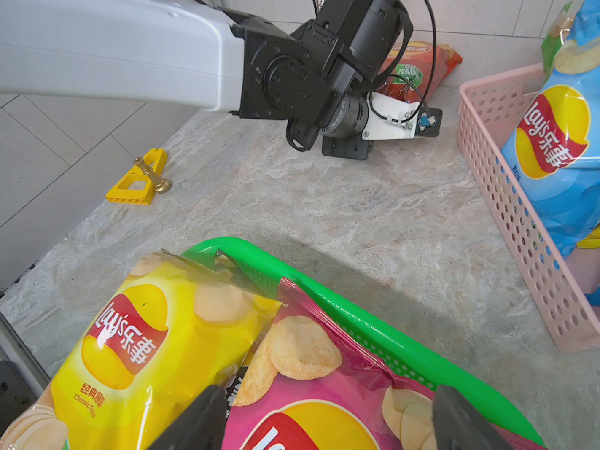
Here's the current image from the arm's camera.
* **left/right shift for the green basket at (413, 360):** 6.4 cm to the right
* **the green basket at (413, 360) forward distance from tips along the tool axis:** 9.7 cm
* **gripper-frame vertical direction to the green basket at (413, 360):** down
